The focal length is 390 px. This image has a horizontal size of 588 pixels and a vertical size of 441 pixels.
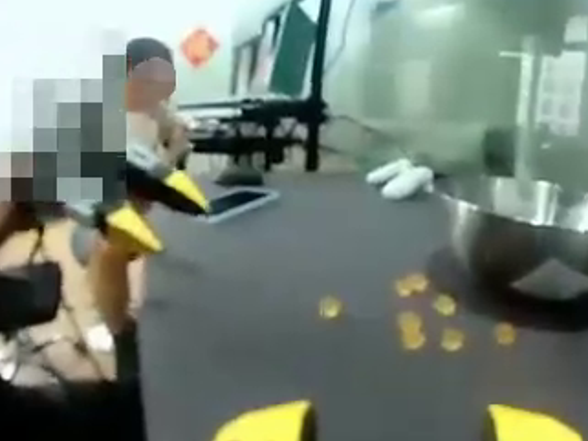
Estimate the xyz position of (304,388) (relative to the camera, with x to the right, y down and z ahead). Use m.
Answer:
(0.003, 0.095, 0.206)

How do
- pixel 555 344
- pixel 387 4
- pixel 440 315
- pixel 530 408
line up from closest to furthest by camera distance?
pixel 530 408, pixel 555 344, pixel 440 315, pixel 387 4

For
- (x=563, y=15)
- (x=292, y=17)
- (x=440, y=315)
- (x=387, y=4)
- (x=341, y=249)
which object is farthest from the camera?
(x=387, y=4)

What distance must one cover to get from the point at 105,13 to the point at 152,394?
3.69 meters

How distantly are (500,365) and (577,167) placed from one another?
0.58m

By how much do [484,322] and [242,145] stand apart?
1.71 meters

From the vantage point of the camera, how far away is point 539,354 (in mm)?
215

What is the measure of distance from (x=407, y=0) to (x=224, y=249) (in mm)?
1037

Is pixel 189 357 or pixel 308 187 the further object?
pixel 308 187

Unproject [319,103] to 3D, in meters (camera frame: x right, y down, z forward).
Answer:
(0.061, -0.321, 1.031)

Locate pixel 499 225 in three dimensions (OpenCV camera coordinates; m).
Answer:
(0.140, 0.003, 0.240)

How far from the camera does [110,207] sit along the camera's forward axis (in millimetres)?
288

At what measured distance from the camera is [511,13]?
0.67 m

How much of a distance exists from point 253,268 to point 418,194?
424 millimetres

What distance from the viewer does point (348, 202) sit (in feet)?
2.07

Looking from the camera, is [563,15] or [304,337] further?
[563,15]

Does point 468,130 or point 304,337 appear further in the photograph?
point 468,130

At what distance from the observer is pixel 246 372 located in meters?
0.22

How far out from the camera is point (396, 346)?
0.24 m

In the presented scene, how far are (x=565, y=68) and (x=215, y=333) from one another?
74.9 cm

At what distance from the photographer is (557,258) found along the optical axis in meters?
0.22

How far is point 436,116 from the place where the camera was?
97.6 cm

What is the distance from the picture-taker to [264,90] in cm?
88.3
